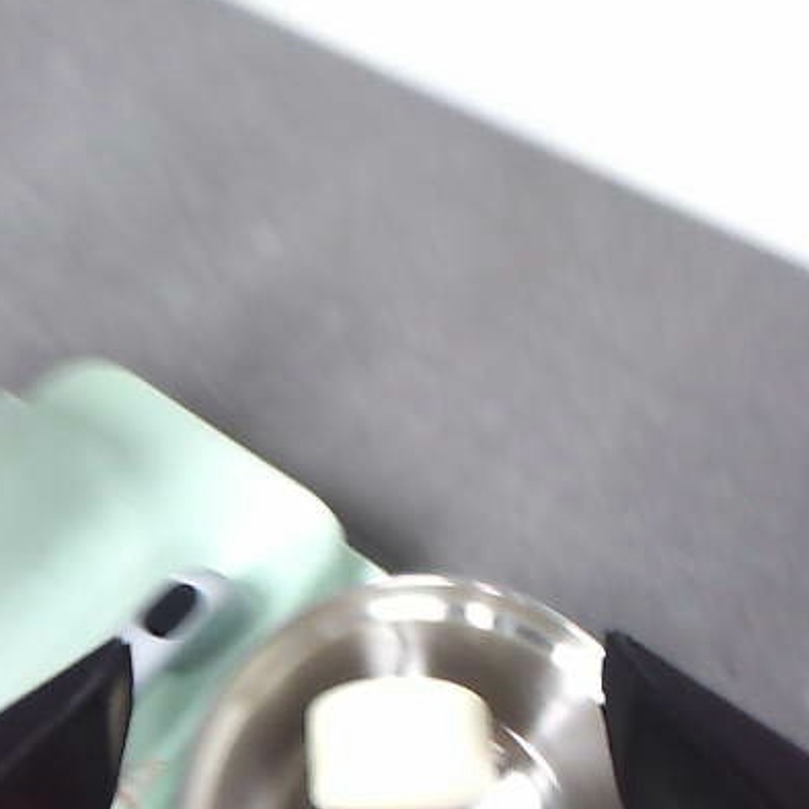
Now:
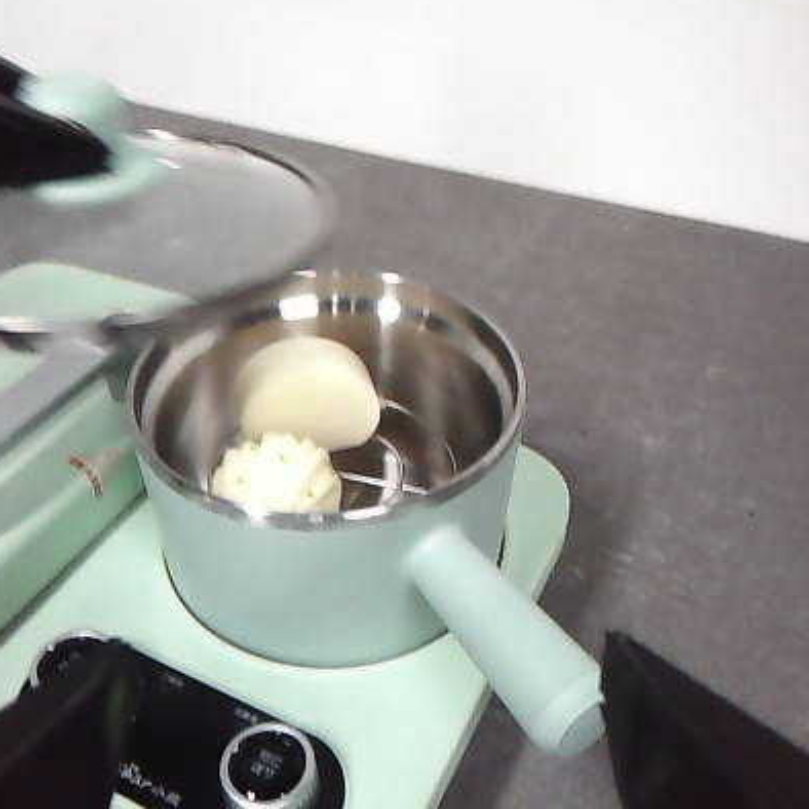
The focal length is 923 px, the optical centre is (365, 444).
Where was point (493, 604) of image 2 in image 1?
out of view
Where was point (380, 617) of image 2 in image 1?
out of view
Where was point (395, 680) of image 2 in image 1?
out of view
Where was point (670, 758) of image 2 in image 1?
on the gripper
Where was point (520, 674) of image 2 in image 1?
out of view
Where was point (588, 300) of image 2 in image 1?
[764, 441]
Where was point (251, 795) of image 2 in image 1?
out of view
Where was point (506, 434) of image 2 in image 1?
out of view
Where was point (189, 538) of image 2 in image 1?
out of view
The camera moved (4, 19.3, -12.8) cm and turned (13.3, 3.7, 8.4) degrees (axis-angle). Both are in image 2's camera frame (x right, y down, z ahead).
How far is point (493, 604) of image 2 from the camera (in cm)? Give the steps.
Match in image 1: out of view, so can't triangulate
Depth ≈ 30.7 cm
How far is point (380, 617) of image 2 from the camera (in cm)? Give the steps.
Match in image 1: out of view, so can't triangulate
Depth ≈ 34.7 cm
